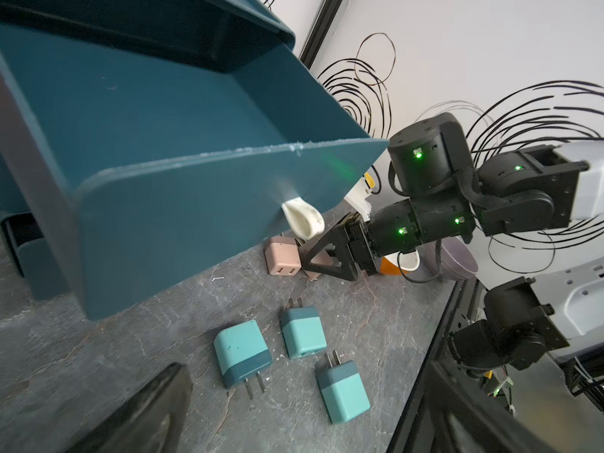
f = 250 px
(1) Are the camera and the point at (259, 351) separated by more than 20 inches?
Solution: No.
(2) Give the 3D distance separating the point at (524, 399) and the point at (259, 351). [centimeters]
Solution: 50.8 centimeters.
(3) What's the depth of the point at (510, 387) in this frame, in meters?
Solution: 0.441 meters.
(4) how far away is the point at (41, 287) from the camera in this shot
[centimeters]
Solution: 19.5 centimeters.
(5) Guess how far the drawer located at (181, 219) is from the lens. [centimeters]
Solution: 8.1 centimeters.
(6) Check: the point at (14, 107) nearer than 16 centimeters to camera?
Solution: Yes.
